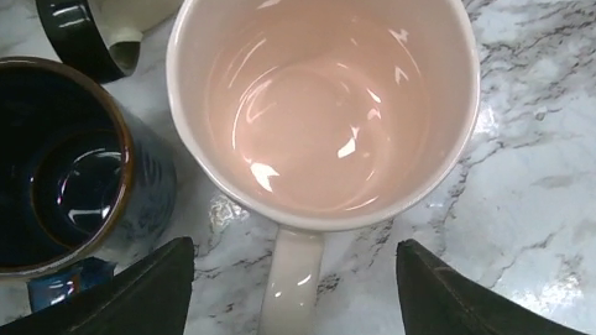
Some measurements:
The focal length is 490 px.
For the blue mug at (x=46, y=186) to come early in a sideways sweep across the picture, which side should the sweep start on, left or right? left
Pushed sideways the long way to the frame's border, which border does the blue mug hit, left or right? right
